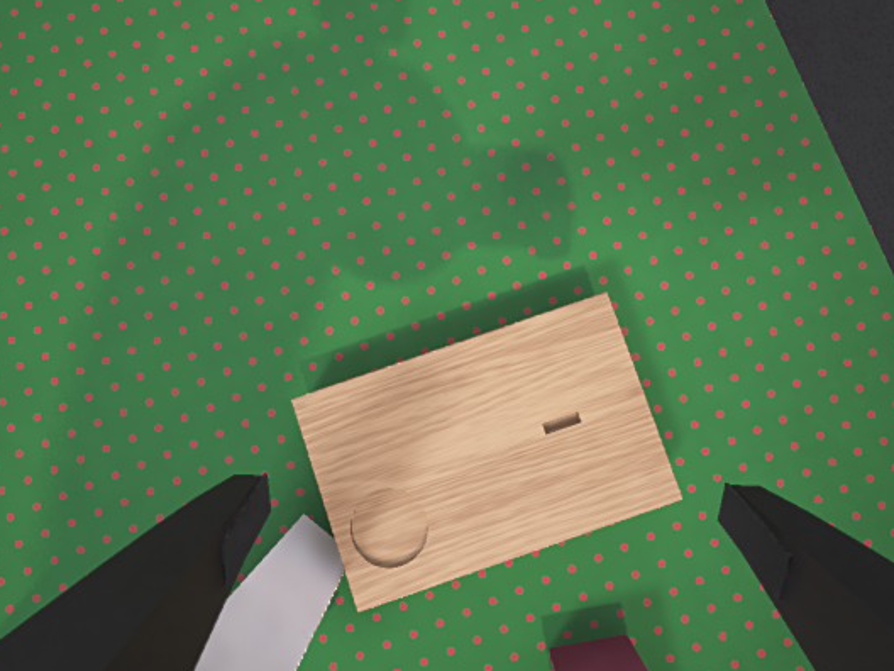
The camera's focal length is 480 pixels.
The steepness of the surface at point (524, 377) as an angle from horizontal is 0°.
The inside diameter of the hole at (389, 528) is 3.4 cm.
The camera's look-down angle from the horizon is 89°.
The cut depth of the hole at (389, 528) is 0.3 cm.
